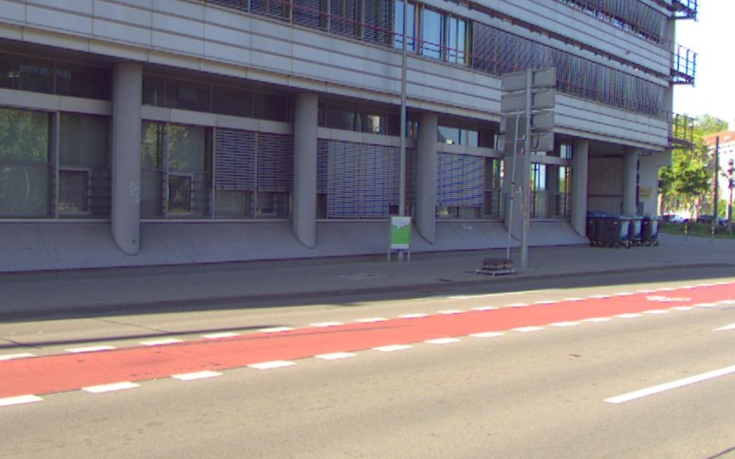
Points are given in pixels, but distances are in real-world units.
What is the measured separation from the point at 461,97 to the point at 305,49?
7610 mm

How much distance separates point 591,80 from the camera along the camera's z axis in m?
36.4

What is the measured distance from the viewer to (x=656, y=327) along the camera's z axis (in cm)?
1289

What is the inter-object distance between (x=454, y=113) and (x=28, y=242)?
16.6 metres

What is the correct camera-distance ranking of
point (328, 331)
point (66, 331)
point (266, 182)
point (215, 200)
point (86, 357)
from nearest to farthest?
1. point (86, 357)
2. point (66, 331)
3. point (328, 331)
4. point (215, 200)
5. point (266, 182)

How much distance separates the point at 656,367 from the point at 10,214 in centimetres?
1216

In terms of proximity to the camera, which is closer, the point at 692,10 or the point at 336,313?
the point at 336,313

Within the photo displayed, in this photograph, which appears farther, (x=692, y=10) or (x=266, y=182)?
(x=692, y=10)

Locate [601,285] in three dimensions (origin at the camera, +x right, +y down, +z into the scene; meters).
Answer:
(5.01, 1.17, 20.28)

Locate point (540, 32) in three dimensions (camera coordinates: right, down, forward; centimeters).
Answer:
(593, -669, 3205)

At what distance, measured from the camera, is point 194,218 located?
20.1 m

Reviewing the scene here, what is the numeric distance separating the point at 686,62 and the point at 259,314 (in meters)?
38.1

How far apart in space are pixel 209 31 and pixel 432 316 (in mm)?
8720

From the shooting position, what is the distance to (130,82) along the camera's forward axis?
17.7m

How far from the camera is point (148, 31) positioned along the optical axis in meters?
17.4

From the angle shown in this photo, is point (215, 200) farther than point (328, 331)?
Yes

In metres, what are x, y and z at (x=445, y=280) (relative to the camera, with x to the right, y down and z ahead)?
(1.68, 1.09, 20.11)

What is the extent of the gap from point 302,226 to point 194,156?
3563 mm

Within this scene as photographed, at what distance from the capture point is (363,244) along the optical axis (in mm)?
24538

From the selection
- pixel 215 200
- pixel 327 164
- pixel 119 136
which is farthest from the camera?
pixel 327 164

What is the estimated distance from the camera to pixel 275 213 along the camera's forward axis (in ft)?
74.6

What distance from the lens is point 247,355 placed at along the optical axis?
30.9 ft

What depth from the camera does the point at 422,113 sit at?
27609mm
